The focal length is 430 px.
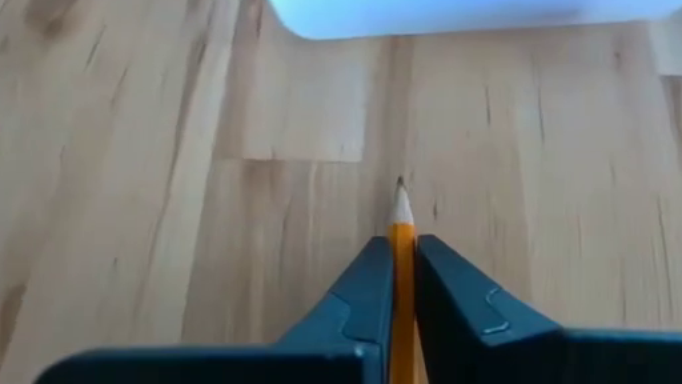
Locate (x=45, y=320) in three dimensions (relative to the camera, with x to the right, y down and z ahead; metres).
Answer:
(-0.073, 0.032, 0.110)

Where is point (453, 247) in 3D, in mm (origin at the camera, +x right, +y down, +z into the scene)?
(28, 14, 106)

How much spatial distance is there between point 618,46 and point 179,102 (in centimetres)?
12.6

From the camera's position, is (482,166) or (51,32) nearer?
(482,166)

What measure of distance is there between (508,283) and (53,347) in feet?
0.365

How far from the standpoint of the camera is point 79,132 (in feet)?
0.411

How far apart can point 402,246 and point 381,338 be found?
0.041 meters

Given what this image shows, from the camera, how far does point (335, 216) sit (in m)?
0.111

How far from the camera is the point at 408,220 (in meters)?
0.104

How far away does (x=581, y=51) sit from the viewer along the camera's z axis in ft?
0.389

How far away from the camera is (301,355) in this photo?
1.40 inches

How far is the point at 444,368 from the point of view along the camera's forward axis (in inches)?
2.97

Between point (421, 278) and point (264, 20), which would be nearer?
point (421, 278)

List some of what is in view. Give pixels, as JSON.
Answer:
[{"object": "thin orange wooden pencil", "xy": [400, 287]}]

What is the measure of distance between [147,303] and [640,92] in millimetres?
140

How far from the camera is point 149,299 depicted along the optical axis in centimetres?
11.0

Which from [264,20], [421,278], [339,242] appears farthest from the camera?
[264,20]

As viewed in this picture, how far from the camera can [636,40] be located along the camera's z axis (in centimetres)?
11.8
